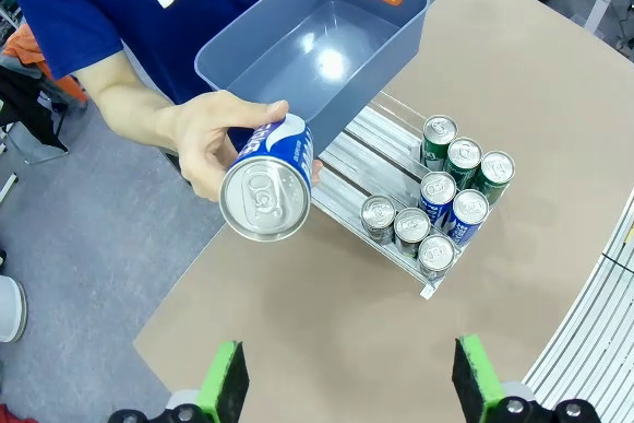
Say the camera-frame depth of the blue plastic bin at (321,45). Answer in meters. 0.546 m.
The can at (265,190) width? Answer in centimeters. 4.8 cm.
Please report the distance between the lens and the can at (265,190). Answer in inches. 8.4 in.
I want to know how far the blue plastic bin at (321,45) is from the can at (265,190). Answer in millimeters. 415 mm.
